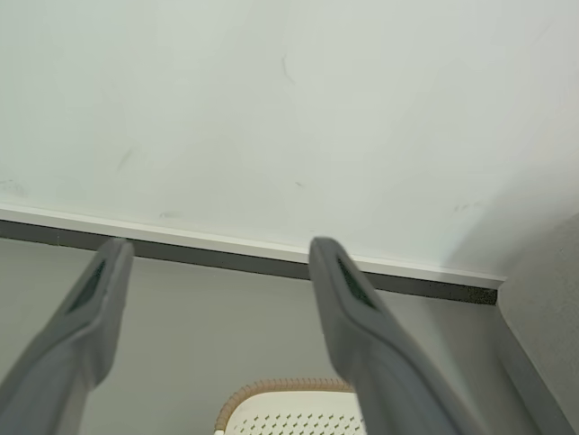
The camera sees the spot at pixel (224, 50) at a depth of 0.579 m.
The spot at pixel (244, 6) lies at roughly 0.551 m from the camera.
The actual distance between the spot at pixel (568, 324) and the spot at pixel (55, 44) is close to 0.773 m.
